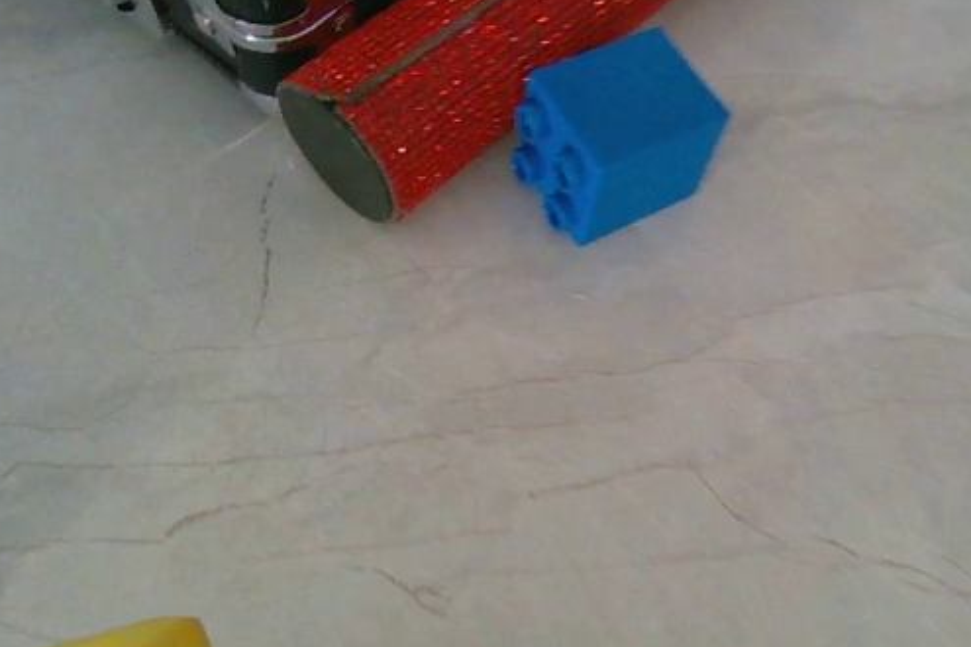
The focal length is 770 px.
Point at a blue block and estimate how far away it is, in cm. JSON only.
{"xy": [620, 130], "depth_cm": 17.6}
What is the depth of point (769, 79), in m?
0.234
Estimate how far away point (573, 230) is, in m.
0.194
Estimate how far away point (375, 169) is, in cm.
16.6
